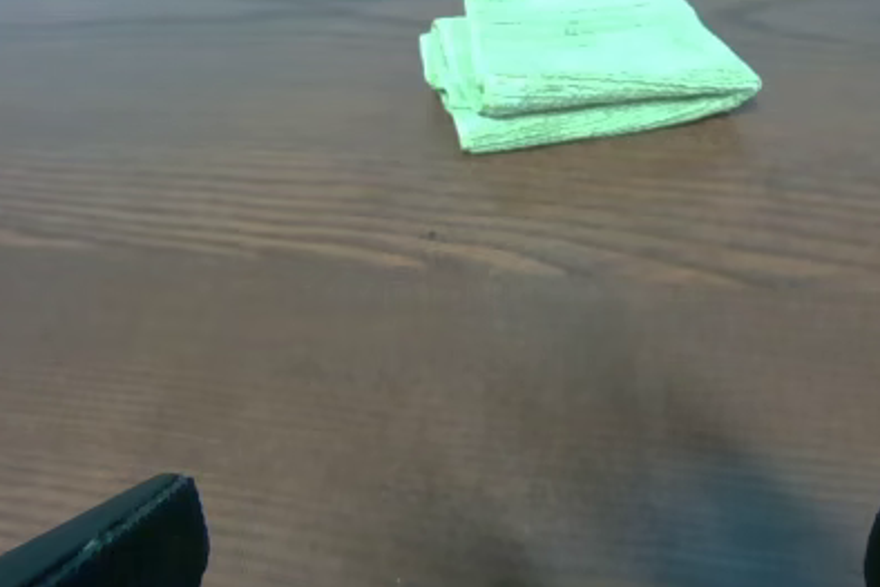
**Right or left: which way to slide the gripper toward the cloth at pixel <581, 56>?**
right

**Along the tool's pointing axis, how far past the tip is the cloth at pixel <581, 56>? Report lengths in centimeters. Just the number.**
31.3

